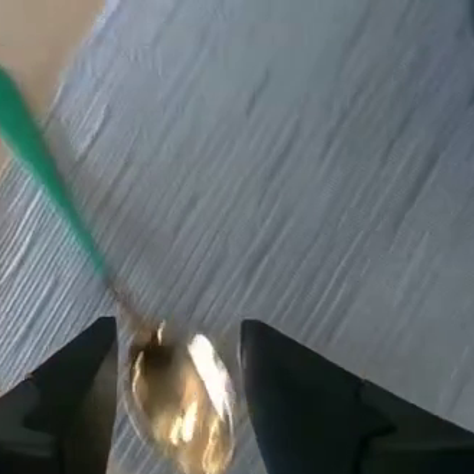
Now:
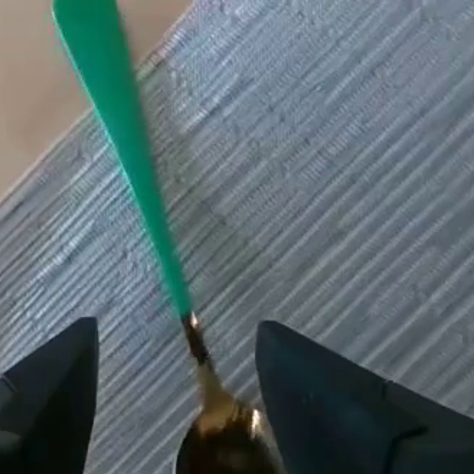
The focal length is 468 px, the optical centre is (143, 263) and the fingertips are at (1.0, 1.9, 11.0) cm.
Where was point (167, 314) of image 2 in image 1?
[96, 278]
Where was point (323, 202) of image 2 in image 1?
[178, 182]
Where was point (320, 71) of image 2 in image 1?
[159, 95]
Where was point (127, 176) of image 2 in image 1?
[48, 194]
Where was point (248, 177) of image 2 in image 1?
[126, 176]
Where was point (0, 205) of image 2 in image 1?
out of view
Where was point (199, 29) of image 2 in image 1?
[72, 83]
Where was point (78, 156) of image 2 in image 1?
[11, 189]
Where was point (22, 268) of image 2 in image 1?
out of view
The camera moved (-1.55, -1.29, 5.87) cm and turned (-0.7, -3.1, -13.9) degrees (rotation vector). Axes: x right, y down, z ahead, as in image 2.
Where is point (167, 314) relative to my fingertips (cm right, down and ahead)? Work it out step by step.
Same point in image 1: (96, 278)
Lens distortion: small
Corrected for the turn = (96, 278) rotated by (0.7, 3.1, 13.9) degrees = (120, 264)
Parallax in y = 264 − 314 = -50 px
Pixels from centre = 264 − 263 = 1 px
Depth = (focal length × move down − pixels from centre × move ahead) / parallax = (468 × (-1.29) − 1 × 5.87) / (-50) = (-603.72 − 5.87) / (-50) = -609.59 / (-50) = 12.2 cm
Right of the camera = (x − centre x) × depth / focal length = (167 − 143) × 12.2 / 468 = 0.6 cm
Down from the camera = (y − centre y) × depth / focal length = (314 − 263) × 12.2 / 468 = 1.3 cm
Offset = (right, down, depth) − fingertips = (0.6, 1.3, 12.2) − (1.0, 1.9, 11.0) = (-0.4, -0.6, 1.2) cm
Between the fingers? maybe
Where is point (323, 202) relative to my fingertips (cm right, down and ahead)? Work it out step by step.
Same point in image 1: (178, 182)
Lens distortion: small
Corrected for the turn = (178, 182) rotated by (0.7, 3.1, 13.9) degrees = (223, 190)
Parallax in x = 223 − 323 = -100 px
Pixels from centre = 223 − 143 = 80 px
Depth = (focal length × move right − pixels from centre × move ahead) / parallax = (468 × (-1.55) − 80 × 5.87) / (-100) = (-725.4 − 469.6) / (-100) = -1195 / (-100) = 11.9 cm
Right of the camera = (x − centre x) × depth / focal length = (323 − 143) × 11.9 / 468 = 4.6 cm
Down from the camera = (y − centre y) × depth / focal length = (202 − 263) × 11.9 / 468 = -1.6 cm
Offset = (right, down, depth) − fingertips = (4.6, -1.6, 11.9) − (1.0, 1.9, 11.0) = (3.6, -3.5, 0.9) cm
Between the fingers? no
